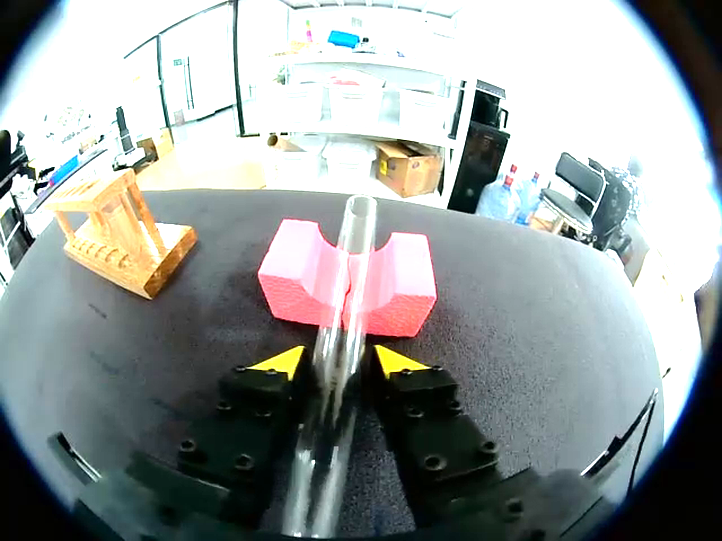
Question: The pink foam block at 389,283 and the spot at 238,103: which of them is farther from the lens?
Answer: spot at 238,103

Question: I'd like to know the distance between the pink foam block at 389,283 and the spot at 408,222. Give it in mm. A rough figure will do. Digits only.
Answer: 111

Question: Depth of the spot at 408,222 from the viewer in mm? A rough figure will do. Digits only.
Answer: 202

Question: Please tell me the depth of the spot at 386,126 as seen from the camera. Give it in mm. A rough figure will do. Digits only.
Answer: 1133

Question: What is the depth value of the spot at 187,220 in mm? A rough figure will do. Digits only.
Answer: 194

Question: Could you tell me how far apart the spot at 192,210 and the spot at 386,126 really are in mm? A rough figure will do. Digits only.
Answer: 1210

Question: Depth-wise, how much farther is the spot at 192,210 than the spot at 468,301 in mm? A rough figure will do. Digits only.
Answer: 64

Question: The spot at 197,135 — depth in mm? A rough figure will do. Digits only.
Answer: 3096

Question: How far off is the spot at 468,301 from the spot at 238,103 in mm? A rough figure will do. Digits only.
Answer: 3665

